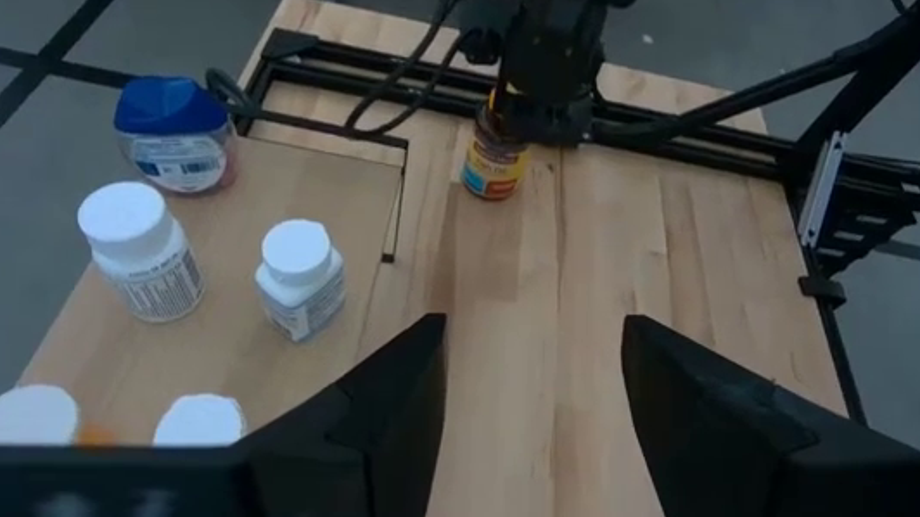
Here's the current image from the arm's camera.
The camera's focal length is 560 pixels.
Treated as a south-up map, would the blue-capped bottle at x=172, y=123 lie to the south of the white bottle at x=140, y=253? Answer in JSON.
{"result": "yes"}
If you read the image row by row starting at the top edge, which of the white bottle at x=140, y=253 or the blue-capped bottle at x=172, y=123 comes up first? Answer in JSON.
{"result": "the blue-capped bottle"}
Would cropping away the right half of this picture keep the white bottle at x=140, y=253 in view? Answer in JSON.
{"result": "yes"}
